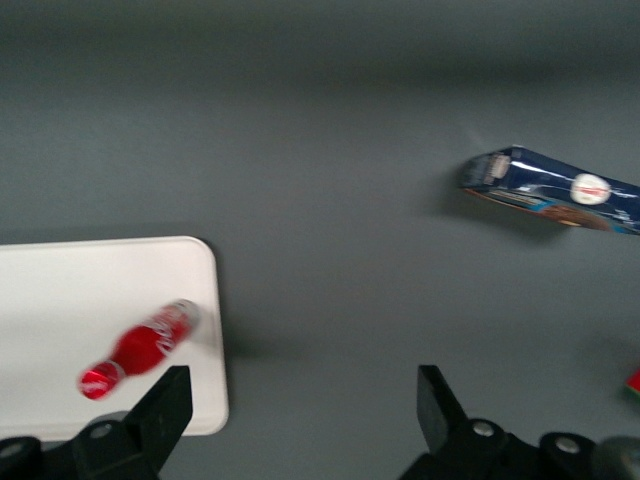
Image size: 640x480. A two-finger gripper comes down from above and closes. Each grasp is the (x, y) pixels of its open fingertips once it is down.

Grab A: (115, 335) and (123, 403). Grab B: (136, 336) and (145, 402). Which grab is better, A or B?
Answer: A

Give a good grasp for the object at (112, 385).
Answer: [[102, 343], [132, 391]]

